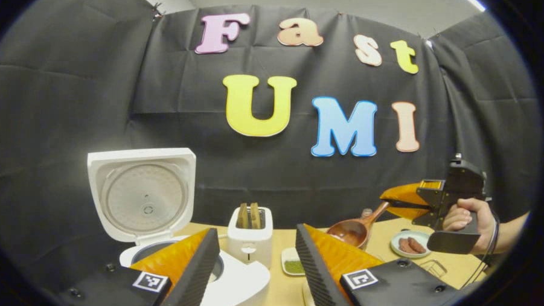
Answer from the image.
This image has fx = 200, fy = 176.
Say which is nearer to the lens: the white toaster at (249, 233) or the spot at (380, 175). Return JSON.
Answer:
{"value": "white toaster at (249, 233)"}
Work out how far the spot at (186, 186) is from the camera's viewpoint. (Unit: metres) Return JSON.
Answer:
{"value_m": 0.442}
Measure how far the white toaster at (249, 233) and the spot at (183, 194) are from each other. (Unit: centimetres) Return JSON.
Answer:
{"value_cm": 23.1}
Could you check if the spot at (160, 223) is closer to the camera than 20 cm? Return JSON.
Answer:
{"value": false}
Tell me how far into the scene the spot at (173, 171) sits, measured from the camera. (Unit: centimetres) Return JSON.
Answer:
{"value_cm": 39.3}
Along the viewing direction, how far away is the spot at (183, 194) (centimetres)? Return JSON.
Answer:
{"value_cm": 44.3}
